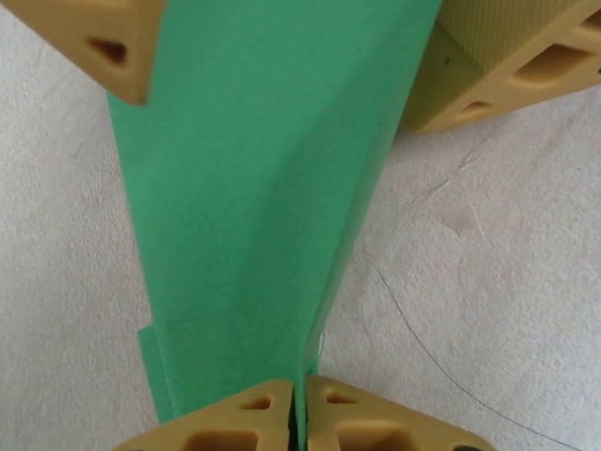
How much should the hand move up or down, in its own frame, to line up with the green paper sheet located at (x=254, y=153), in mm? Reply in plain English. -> In the gripper frame, the vertical correction needed to align with the green paper sheet located at (x=254, y=153) is 38 mm up.
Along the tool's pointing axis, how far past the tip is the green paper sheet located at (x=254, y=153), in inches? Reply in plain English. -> The remaining forward travel before the fingers are even with the green paper sheet located at (x=254, y=153) is 1.8 in.
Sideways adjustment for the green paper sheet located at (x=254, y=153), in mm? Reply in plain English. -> The horizontal offset in the image from the tool tip to the green paper sheet located at (x=254, y=153) is 11 mm left.
